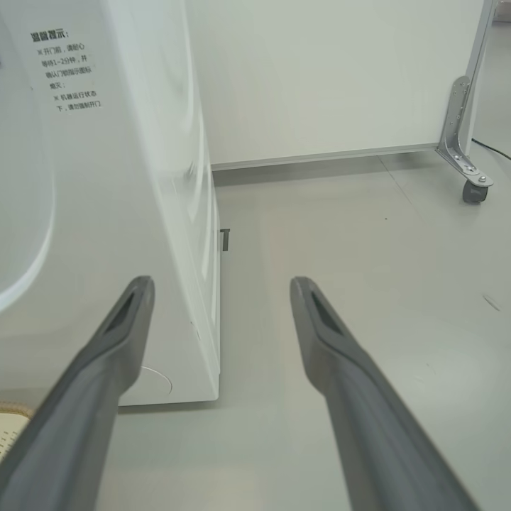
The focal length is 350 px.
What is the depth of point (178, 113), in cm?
36.0
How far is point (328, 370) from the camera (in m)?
0.077
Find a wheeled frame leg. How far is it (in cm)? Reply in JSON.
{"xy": [478, 183], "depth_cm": 72.2}
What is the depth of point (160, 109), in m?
0.276
